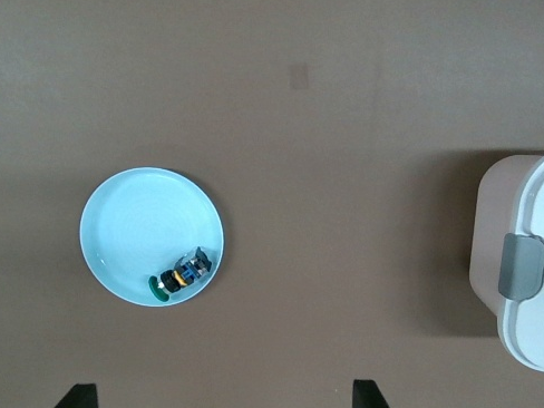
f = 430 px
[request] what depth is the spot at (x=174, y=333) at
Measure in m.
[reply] ~0.590 m
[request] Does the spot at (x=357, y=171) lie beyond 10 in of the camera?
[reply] yes
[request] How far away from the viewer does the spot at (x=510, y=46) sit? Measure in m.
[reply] ~0.525 m
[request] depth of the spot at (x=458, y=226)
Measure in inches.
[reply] ~22.3 in
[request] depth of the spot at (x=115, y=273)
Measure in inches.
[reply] ~22.4 in
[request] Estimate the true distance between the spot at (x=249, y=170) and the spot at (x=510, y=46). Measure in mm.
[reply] ~341 mm
